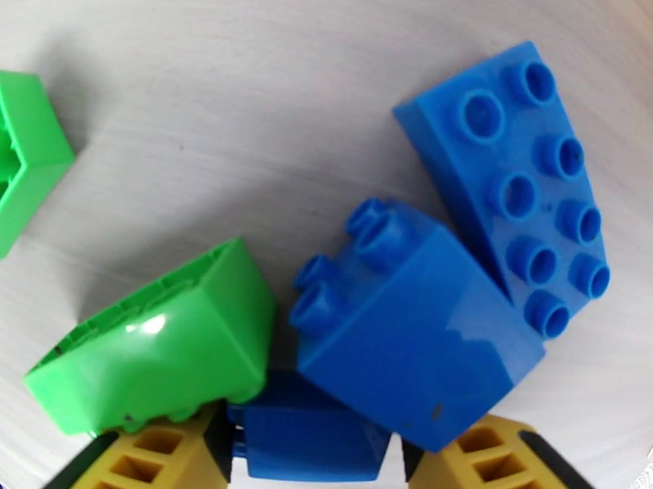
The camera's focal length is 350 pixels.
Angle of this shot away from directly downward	16 deg
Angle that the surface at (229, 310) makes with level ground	88 deg
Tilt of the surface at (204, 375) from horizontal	1 deg
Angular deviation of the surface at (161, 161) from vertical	90 deg
